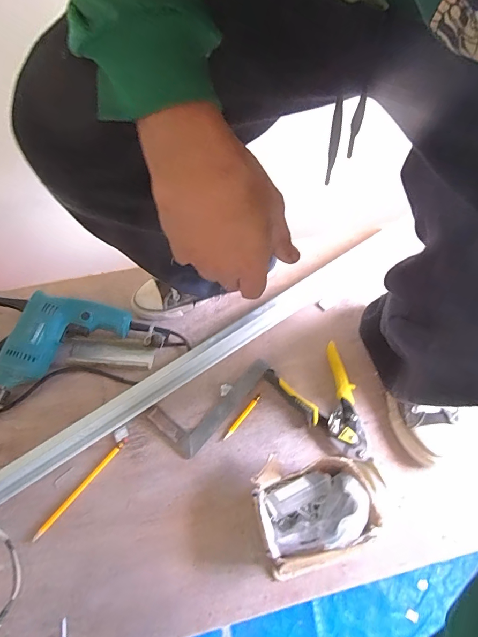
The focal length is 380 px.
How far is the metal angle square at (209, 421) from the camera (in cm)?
62.8
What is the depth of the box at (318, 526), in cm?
49.9
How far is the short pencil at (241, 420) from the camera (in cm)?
60.7
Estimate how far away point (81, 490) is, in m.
0.548
